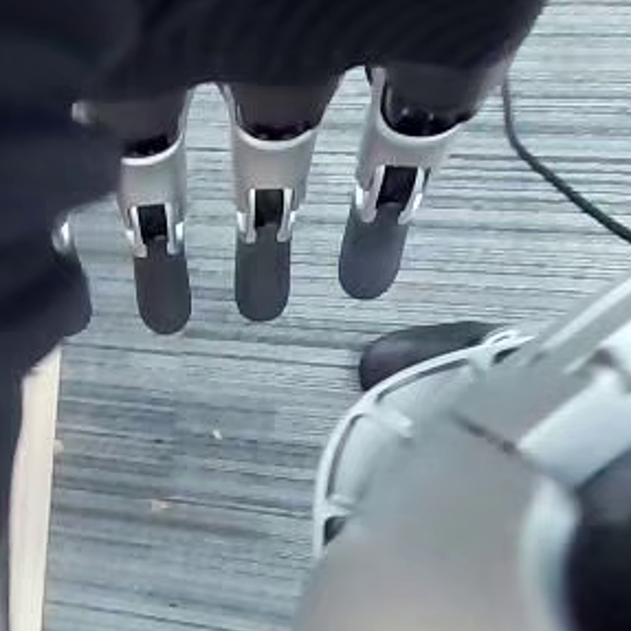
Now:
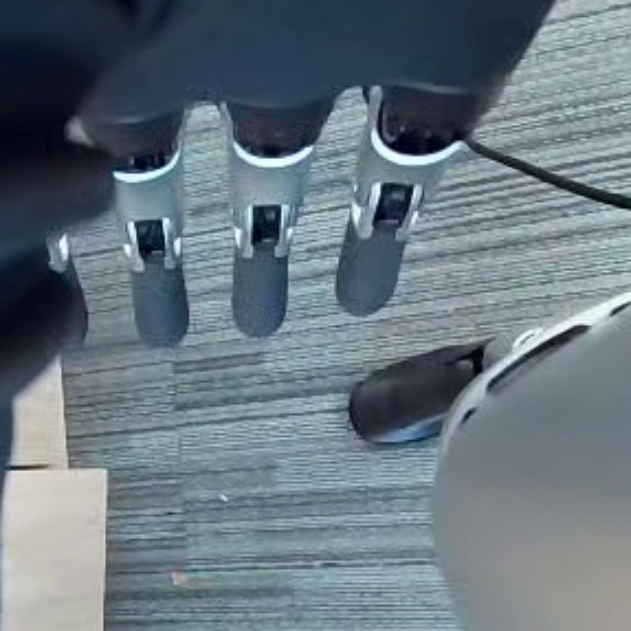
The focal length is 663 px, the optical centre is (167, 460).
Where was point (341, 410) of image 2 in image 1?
[351, 367]
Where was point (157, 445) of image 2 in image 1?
[157, 369]
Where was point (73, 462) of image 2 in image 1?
[66, 372]
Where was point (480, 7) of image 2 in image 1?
on the gripper
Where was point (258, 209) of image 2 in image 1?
moved
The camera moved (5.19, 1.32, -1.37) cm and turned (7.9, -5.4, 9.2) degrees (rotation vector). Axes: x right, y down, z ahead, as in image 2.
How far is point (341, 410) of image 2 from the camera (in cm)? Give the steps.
In image 1: (351, 367)
Lens distortion: small
With the camera's turn undone = (351, 367) rotated by (-7.9, 5.4, -9.2) degrees = (407, 424)
Shift in x = 407 - 341 = 66 px
Pixels from centre = 407 - 167 = 240 px
Depth = (focal length * move right - pixels from centre * move ahead) / shift = (663 * 5.19 - 240 * (-1.37)) / 66 = (3440.97 - (-328.8)) / 66 = 3769.77 / 66 = 57.1 cm
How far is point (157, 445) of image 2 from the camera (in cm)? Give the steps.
In image 1: (157, 369)
Lens distortion: small
With the camera's turn undone = (157, 369) rotated by (-7.9, 5.4, -9.2) degrees = (212, 458)
Shift in x = 212 - 157 = 55 px
Pixels from centre = 212 - 167 = 45 px
Depth = (focal length * move right - pixels from centre * move ahead) / shift = (663 * 5.19 - 45 * (-1.37)) / 55 = (3440.97 - (-61.65)) / 55 = 3502.62 / 55 = 63.7 cm
